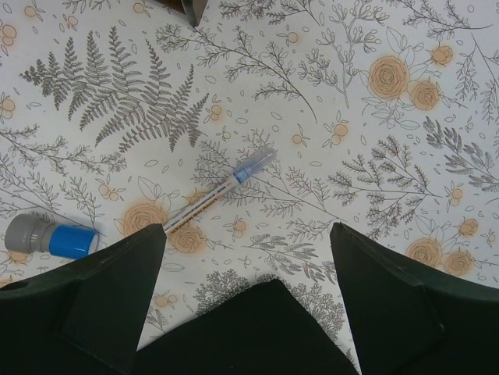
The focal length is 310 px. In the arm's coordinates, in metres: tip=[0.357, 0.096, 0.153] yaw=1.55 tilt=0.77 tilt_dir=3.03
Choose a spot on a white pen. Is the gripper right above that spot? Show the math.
White pen: pixel (209, 199)
Spot straight below the gripper: (236, 195)
Gap right in the image ≈ -0.025 m
Gap up in the image ≈ -0.002 m
Image right, in the arm's axes = (cos(yaw), sin(yaw)) = (cos(1.55), sin(1.55)) = (0.021, 1.000)
Image up, in the arm's axes = (-sin(yaw), cos(yaw)) = (-1.000, 0.021)
Move = gap right × image right + gap up × image up = -0.025 × (0.021, 1.000) + (-0.002) × (-1.000, 0.021) = (0.001, -0.025) m
New position = tip + move = (0.357, 0.096) + (0.001, -0.025) = (0.358, 0.071) m
Distance to move = √(0.001² + (-0.025)²) = 0.025 m
Lined up (within 0.02 m)? 0.025 ≥ 0.02, so no
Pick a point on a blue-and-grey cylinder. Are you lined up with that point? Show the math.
Blue-and-grey cylinder: pixel (51, 237)
Spot straight below the gripper: (236, 195)
Gap right in the image ≈ -0.156 m
Gap up in the image ≈ -0.030 m
Image right, in the arm's axes = (cos(yaw), sin(yaw)) = (cos(1.55), sin(1.55)) = (0.021, 1.000)
Image up, in the arm's axes = (-sin(yaw), cos(yaw)) = (-1.000, 0.021)
Move = gap right × image right + gap up × image up = -0.156 × (0.021, 1.000) + (-0.030) × (-1.000, 0.021) = (0.027, -0.157) m
New position = tip + move = (0.357, 0.096) + (0.027, -0.157) = (0.384, -0.061) m
Distance to move = √(0.027² + (-0.157)²) = 0.159 m
Lined up (within 0.02 m)? 0.159 ≥ 0.02, so no
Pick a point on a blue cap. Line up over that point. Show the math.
Blue cap: pixel (253, 165)
Spot straight below the gripper: (236, 195)
Gap right in the image ≈ 0.015 m
Gap up in the image ≈ 0.028 m
Image right, in the arm's axes = (cos(yaw), sin(yaw)) = (cos(1.55), sin(1.55)) = (0.021, 1.000)
Image up, in the arm's axes = (-sin(yaw), cos(yaw)) = (-1.000, 0.021)
Move = gap right × image right + gap up × image up = 0.015 × (0.021, 1.000) + 0.028 × (-1.000, 0.021) = (-0.028, 0.016) m
New position = tip + move = (0.357, 0.096) + (-0.028, 0.016) = (0.329, 0.112) m
Distance to move = √((-0.028)² + 0.016²) = 0.032 m
Lined up to begin with (within 0.02 m)? 0.032 ≥ 0.02, so no
